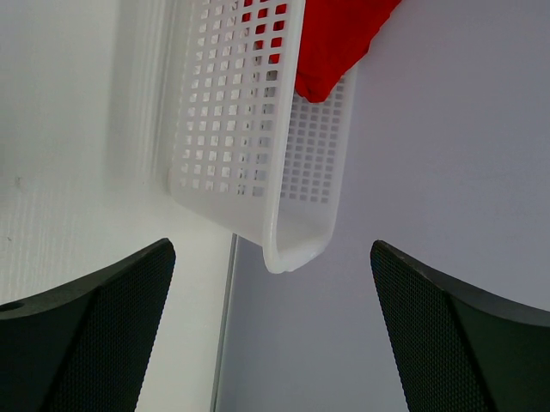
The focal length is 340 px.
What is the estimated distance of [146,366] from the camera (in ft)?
0.39

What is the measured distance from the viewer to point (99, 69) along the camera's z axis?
196mm

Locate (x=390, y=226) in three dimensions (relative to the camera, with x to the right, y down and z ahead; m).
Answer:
(0.143, 0.026, 0.422)

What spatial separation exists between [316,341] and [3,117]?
1.364 ft

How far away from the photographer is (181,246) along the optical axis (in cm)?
29.8

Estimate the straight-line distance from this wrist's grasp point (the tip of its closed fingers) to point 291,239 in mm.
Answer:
159

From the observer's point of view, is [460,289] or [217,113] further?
[217,113]

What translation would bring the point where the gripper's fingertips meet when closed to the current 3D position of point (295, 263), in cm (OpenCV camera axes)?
(1.7, 2.6, 11.1)

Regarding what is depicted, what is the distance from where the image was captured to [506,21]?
1.233ft

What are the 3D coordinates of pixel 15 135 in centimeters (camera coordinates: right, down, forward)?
(-12.5, -3.4, 15.9)

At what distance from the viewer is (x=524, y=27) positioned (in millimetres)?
370

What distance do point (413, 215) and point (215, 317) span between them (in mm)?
265

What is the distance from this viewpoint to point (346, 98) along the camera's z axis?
42.9 centimetres

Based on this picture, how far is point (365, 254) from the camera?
1.417 ft

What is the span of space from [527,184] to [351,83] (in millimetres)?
233

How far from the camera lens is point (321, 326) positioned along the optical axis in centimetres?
45.1

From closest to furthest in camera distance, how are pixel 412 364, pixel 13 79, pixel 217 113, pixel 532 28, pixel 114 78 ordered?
pixel 412 364, pixel 13 79, pixel 114 78, pixel 217 113, pixel 532 28

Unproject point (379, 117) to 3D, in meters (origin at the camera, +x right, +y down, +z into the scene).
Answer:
(0.131, -0.112, 0.426)

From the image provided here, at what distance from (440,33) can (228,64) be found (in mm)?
308

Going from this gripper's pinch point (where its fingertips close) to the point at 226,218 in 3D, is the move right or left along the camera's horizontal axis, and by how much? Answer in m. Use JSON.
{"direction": "left", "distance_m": 0.031}

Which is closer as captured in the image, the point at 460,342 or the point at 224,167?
the point at 460,342

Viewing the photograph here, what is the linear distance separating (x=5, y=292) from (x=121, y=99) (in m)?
0.13

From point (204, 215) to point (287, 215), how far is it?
191 mm

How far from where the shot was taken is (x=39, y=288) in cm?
18.1

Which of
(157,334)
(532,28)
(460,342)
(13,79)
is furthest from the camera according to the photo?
(532,28)

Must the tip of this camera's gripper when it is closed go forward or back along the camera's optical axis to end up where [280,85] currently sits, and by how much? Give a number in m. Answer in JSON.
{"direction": "forward", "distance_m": 0.044}
